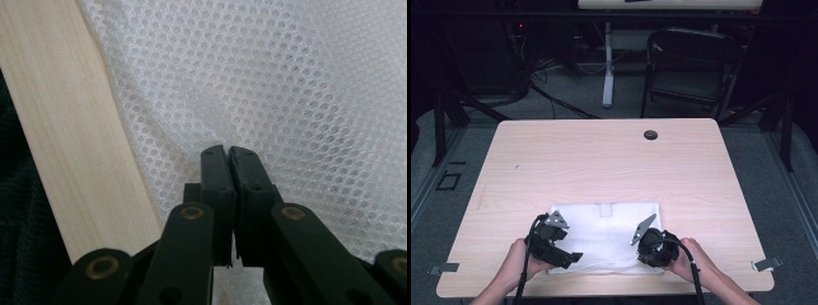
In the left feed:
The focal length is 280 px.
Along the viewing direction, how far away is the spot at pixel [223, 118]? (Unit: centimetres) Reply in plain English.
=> That's 11.9cm.
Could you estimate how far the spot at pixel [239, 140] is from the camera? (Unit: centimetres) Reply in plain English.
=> About 11.4cm.
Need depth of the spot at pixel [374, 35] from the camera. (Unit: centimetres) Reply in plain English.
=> Its depth is about 12.2cm.
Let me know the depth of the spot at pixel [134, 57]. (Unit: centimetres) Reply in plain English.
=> Depth: 12.3cm.
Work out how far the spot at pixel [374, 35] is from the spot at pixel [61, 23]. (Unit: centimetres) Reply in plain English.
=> My estimate is 14.3cm.
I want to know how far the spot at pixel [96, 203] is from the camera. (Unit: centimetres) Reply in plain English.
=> I'd say 12.3cm.
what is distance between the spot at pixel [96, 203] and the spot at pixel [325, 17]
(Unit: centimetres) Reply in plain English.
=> Somewhere around 13.2cm.
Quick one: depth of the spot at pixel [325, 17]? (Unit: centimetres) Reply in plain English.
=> The depth is 12.4cm.
